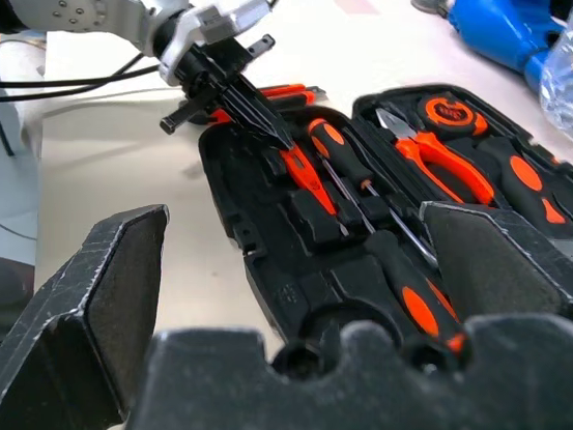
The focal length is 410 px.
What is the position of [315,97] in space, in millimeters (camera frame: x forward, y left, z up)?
(428, -30, 123)

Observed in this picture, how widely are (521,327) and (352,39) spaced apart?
0.558 meters

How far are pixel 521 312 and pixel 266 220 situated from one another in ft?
0.760

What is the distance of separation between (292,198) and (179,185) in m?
0.093

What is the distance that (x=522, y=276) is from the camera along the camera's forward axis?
2.61 inches

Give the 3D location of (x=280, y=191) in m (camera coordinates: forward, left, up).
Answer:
(0.315, 0.005, 0.018)

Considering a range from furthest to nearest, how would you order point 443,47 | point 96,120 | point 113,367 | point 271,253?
1. point 443,47
2. point 96,120
3. point 271,253
4. point 113,367

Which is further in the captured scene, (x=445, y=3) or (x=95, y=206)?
(x=445, y=3)

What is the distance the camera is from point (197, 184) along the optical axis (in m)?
0.325

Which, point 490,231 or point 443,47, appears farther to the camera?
point 443,47

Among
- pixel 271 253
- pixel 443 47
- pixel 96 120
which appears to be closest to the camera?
pixel 271 253

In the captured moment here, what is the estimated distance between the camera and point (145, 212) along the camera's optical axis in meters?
0.087

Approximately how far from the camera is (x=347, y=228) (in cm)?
28.4

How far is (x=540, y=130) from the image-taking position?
432 millimetres

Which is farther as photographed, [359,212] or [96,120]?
[96,120]

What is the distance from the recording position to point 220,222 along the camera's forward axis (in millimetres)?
302

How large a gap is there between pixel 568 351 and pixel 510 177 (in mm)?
333

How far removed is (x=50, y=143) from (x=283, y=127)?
20.0 cm

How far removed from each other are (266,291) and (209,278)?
0.044 metres

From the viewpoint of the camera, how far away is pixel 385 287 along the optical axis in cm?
25.7

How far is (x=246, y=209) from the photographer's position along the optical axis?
296 mm

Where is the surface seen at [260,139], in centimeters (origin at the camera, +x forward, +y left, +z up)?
(33.6, 2.1, 6.2)

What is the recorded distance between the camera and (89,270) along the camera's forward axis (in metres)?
0.063
